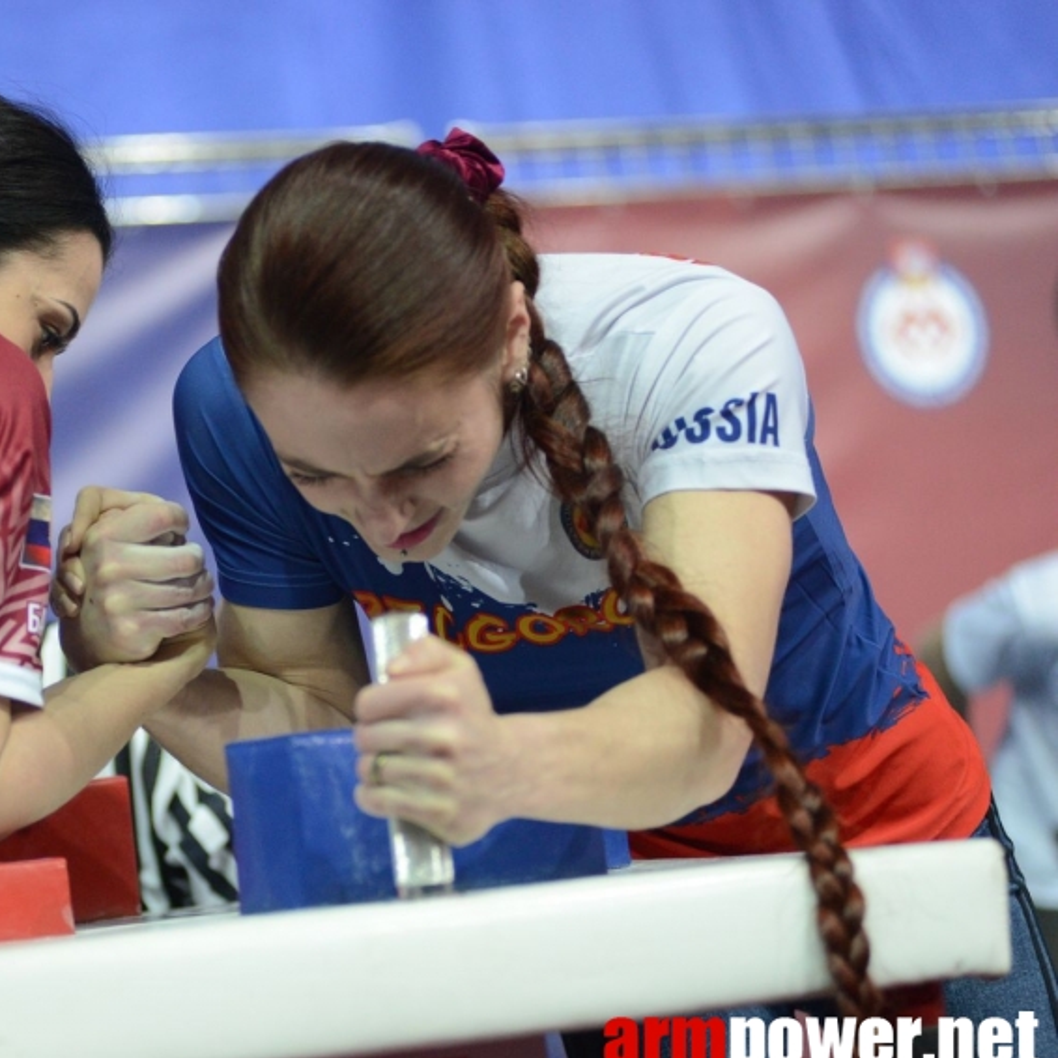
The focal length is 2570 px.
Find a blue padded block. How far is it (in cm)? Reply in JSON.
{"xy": [356, 845], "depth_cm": 157.4}
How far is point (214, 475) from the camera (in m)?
2.145
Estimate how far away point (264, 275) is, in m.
1.769
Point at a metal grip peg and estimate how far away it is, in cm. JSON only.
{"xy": [408, 836], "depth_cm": 151.7}
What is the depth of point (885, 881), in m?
1.474
